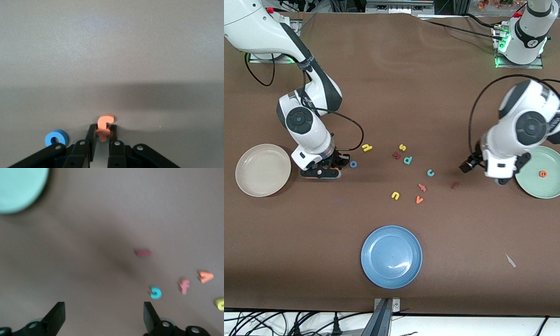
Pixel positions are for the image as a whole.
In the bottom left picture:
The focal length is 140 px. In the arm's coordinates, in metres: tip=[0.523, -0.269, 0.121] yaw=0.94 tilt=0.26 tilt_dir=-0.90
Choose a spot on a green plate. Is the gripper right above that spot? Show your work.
Green plate: at (17, 189)
Going straight down, the gripper lands at: (112, 263)
Gap right in the image ~ -0.170 m
Gap up in the image ~ 0.145 m
Image right, in the arm's axes = (cos(yaw), sin(yaw)) = (cos(0.94), sin(0.94)) = (0.590, 0.808)
Image up, in the arm's axes = (-sin(yaw), cos(yaw)) = (-0.808, 0.590)
Move = gap right * image right + gap up * image up = -0.170 * (0.590, 0.808) + 0.145 * (-0.808, 0.590) = (-0.217, -0.052) m
Target = tip + move = (0.523, -0.269) + (-0.217, -0.052) = (0.306, -0.321) m
Length of the move = sqrt((-0.217)**2 + (-0.052)**2) = 0.223 m
Lined up (within 0.02 m)? 0.223 >= 0.02, so no
